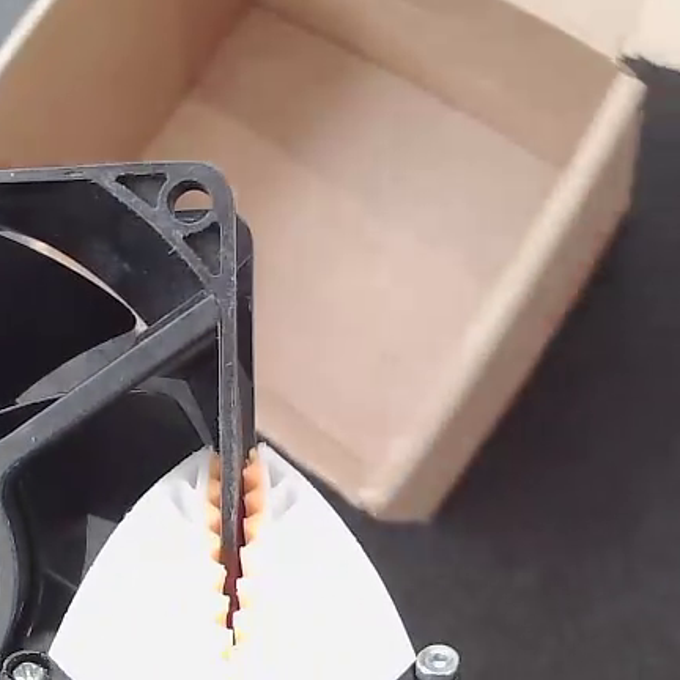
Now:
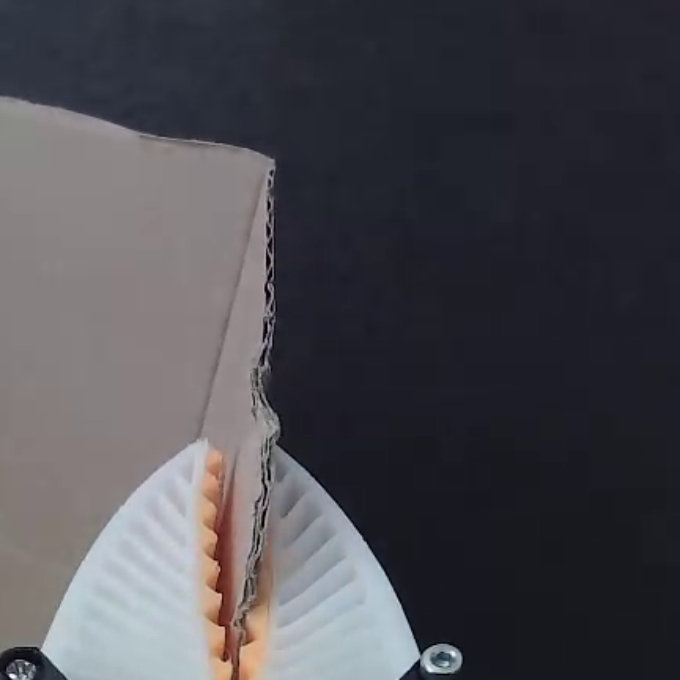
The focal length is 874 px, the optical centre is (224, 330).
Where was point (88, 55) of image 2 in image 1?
out of view
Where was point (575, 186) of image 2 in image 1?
out of view
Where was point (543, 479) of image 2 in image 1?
out of view
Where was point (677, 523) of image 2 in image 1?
out of view
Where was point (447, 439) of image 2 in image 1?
out of view
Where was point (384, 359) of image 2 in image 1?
out of view
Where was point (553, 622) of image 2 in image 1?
out of view
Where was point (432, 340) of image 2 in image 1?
out of view
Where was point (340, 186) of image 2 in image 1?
out of view
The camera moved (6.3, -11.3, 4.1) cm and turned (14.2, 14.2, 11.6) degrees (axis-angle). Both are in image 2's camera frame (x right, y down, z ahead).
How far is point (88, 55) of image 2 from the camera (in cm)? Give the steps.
Same point in image 1: out of view, so can't triangulate
Depth by eye ≈ 39.1 cm
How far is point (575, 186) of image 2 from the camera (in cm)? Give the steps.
Same point in image 1: out of view, so can't triangulate
Depth by eye ≈ 31.3 cm
